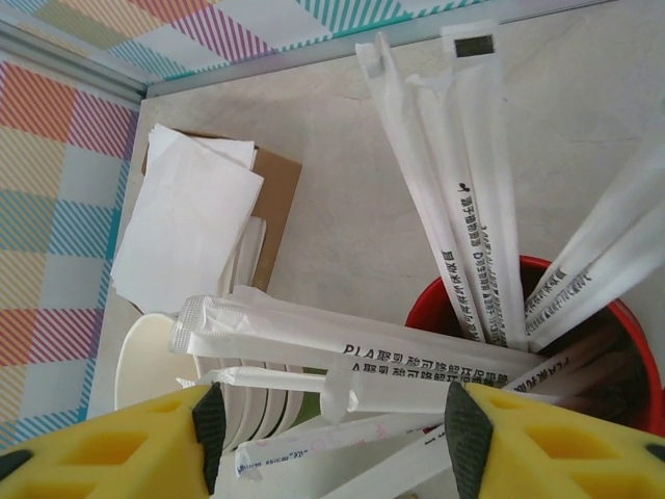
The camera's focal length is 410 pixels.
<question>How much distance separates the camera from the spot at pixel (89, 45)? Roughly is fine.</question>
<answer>56 cm</answer>
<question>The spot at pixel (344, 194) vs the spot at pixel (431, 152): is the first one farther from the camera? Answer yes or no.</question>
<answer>Yes</answer>
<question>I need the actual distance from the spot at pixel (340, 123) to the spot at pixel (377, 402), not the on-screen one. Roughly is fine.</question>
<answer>28 cm</answer>
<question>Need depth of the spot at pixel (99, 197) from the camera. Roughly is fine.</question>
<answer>68 cm</answer>
